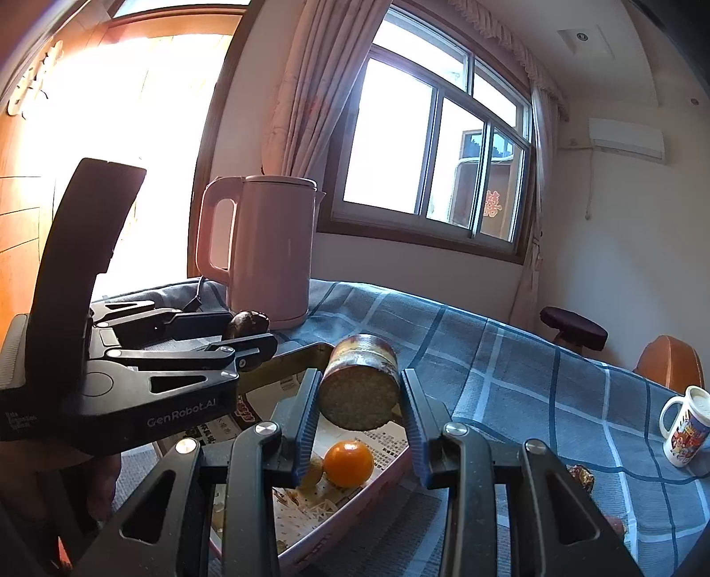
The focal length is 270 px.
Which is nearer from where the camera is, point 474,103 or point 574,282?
point 474,103

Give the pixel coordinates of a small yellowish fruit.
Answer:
[313, 473]

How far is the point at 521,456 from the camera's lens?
0.205 feet

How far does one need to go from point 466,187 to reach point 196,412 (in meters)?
1.932

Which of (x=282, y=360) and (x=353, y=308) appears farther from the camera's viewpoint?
(x=353, y=308)

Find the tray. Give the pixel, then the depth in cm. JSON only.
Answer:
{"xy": [293, 360], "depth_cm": 26.5}

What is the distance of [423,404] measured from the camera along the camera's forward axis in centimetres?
9.2

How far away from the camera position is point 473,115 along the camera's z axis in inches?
55.89

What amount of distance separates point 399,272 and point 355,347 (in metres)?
1.368

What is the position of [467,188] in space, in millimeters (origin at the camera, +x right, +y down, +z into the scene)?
(745, -799, 1636)

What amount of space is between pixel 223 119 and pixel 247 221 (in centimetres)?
82.8

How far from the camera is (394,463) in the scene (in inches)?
5.79

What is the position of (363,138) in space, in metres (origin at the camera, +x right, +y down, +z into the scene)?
(0.028, -0.831, 1.174)

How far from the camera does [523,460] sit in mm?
60

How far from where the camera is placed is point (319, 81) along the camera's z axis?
80.3 cm

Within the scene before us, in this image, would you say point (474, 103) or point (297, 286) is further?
point (474, 103)

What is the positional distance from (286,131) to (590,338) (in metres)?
2.156

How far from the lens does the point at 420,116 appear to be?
1270 mm

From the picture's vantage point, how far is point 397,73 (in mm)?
1098
